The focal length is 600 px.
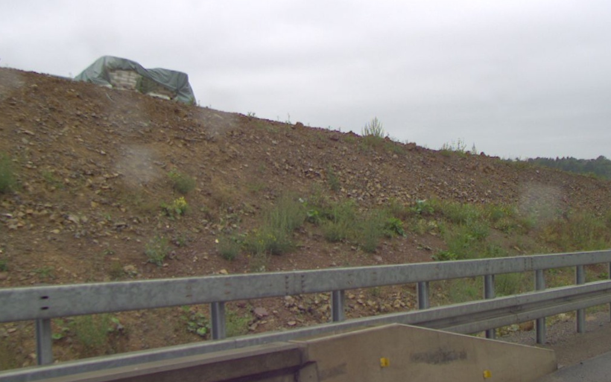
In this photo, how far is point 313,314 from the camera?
30.3ft

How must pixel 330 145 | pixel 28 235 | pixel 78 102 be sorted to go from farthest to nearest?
pixel 330 145 → pixel 78 102 → pixel 28 235

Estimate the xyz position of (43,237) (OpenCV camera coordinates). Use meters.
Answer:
(-3.79, 0.64, 8.46)

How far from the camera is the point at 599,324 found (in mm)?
9432

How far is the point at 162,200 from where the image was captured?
11231 millimetres

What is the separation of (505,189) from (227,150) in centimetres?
1280

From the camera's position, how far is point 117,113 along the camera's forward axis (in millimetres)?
14102

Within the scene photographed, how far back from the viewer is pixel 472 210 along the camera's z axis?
1697cm

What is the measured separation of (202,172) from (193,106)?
4428 mm

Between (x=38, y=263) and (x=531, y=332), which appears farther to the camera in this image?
(x=531, y=332)

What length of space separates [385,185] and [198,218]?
25.3ft

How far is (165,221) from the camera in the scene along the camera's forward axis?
10.6 m

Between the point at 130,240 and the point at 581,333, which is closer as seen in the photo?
the point at 581,333

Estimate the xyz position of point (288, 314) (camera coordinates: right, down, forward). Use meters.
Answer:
(-0.26, 1.78, 8.88)

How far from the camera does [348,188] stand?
1612 cm

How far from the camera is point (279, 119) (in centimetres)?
1985

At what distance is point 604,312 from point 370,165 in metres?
8.64

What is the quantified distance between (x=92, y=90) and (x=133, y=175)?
3.89m

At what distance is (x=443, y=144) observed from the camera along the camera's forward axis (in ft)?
79.8

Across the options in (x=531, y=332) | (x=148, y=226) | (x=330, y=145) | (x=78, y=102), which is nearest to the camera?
(x=531, y=332)

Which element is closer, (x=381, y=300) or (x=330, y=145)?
(x=381, y=300)

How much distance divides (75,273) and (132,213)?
2575 mm

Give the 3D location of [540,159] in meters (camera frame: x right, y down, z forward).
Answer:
(11.64, -1.50, 30.64)
